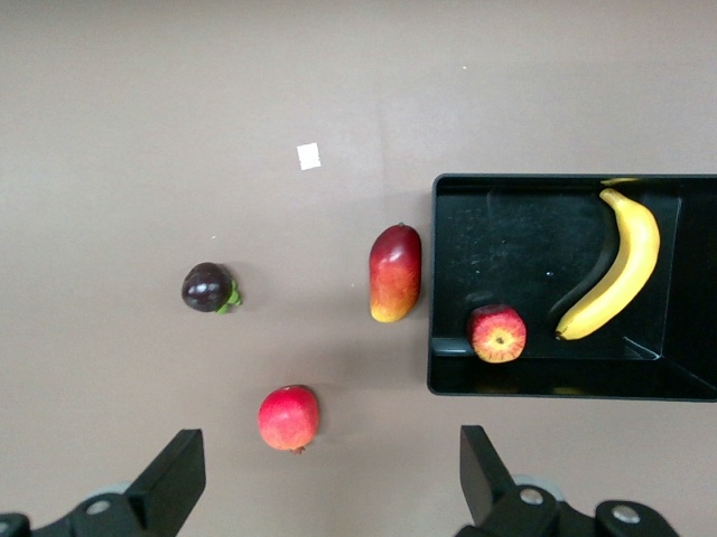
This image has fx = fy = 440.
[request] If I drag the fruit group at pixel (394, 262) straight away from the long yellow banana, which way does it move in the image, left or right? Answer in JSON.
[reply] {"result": "left"}
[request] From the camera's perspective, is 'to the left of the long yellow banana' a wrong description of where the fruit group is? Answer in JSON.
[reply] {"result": "no"}
